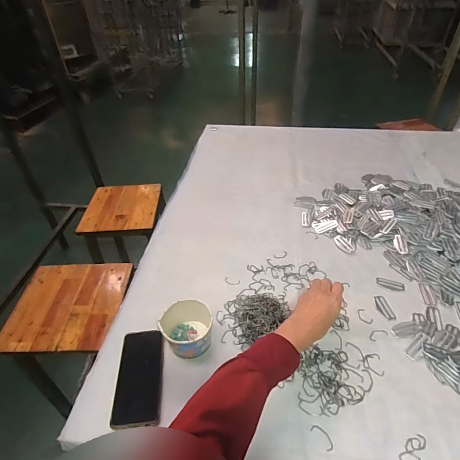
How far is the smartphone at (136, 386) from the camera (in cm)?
56.5
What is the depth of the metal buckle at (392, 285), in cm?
71.2
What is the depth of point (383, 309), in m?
0.66
